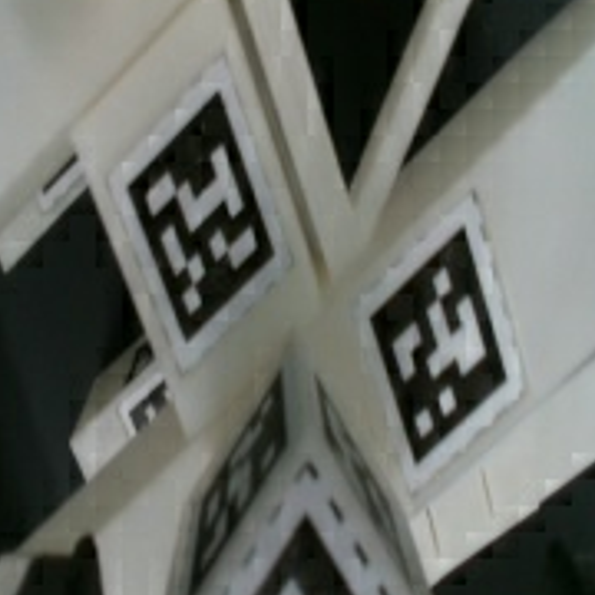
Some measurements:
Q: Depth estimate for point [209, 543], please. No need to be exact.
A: I'd estimate 8 centimetres.
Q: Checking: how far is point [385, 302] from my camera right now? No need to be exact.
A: About 10 centimetres.
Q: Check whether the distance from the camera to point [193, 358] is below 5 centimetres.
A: no
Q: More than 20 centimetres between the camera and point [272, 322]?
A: no
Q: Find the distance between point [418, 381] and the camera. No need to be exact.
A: That's 10 centimetres.
